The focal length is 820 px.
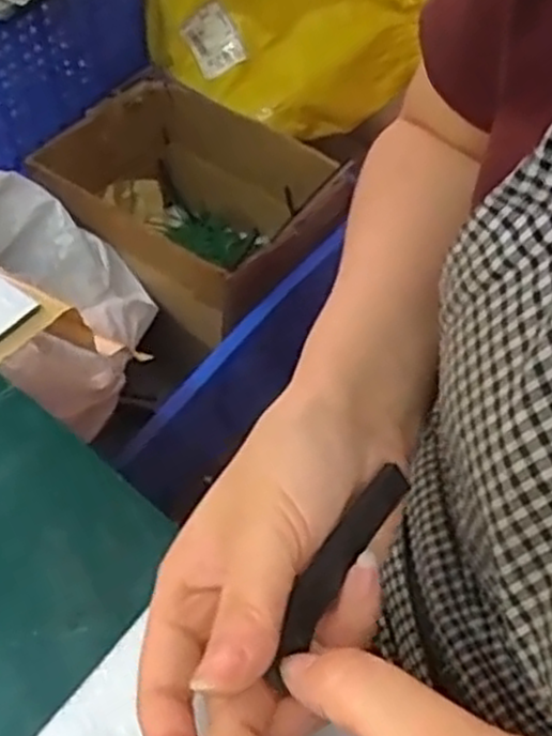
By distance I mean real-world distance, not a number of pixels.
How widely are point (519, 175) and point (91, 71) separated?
1.06 m

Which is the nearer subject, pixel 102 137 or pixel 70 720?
pixel 70 720

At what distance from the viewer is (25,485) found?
334 mm

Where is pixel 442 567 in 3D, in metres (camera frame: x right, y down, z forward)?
(0.075, 0.090, 0.372)

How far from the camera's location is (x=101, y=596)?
1.037 ft

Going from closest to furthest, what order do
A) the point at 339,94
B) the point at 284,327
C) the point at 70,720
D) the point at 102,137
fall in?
the point at 70,720
the point at 284,327
the point at 102,137
the point at 339,94

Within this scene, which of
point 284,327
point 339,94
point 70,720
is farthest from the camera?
point 339,94

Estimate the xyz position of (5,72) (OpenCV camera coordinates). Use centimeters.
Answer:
(-34.2, -37.5, 102.5)

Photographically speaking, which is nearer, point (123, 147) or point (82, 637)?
point (82, 637)

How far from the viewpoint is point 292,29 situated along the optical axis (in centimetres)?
116.7

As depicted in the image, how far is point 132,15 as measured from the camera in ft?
3.88

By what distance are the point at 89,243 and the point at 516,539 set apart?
0.84 meters

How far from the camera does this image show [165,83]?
3.780ft

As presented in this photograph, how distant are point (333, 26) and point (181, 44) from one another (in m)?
0.22

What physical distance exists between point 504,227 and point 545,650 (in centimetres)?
12.6

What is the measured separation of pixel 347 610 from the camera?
253 millimetres

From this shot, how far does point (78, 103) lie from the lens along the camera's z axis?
118.7cm

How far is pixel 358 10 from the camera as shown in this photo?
46.08 inches

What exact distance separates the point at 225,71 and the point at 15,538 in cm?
99.1

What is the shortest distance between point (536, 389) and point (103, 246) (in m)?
0.84

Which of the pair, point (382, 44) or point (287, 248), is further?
point (382, 44)

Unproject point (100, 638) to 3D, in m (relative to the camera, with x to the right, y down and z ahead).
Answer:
(-0.065, 0.100, 0.307)

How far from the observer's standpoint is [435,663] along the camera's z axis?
1.179 ft
